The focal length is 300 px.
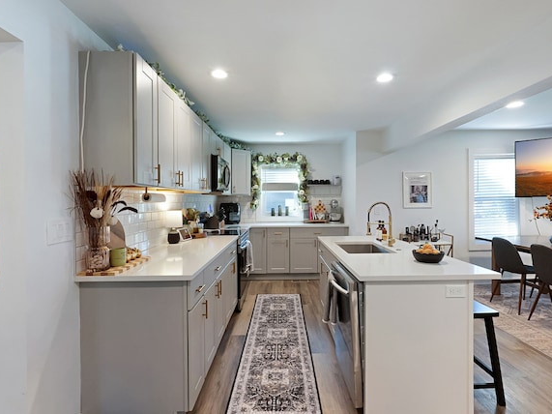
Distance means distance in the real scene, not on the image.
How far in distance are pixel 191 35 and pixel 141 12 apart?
0.33 m

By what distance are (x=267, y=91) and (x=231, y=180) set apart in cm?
240

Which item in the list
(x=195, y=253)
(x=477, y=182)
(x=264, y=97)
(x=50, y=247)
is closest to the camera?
(x=50, y=247)

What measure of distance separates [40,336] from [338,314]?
5.78 ft

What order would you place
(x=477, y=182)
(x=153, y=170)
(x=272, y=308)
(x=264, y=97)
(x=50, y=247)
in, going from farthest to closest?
1. (x=477, y=182)
2. (x=272, y=308)
3. (x=264, y=97)
4. (x=153, y=170)
5. (x=50, y=247)

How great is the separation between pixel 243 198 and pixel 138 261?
3.66 metres

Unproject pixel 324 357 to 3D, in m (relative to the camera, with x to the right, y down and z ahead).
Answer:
(0.42, 1.30, 2.56)

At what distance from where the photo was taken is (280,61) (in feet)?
7.77

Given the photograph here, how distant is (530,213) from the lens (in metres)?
4.73

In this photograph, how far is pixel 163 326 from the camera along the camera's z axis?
1761mm

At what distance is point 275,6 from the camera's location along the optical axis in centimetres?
169

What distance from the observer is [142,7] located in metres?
1.71

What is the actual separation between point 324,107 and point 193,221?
2.09 m

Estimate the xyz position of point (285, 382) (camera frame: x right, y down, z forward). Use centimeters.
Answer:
(7, 130, 220)

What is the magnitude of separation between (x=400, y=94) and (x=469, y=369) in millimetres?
2541

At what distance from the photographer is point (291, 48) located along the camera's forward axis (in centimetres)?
217

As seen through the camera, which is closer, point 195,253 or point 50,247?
point 50,247

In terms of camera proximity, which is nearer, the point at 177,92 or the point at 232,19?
the point at 232,19

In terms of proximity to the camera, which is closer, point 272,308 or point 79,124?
point 79,124

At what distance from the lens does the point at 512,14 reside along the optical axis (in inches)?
68.0

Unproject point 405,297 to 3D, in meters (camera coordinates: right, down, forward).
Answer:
(0.78, 0.54, 1.75)

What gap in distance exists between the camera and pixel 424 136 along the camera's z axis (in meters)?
3.53

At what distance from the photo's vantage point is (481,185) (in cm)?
482
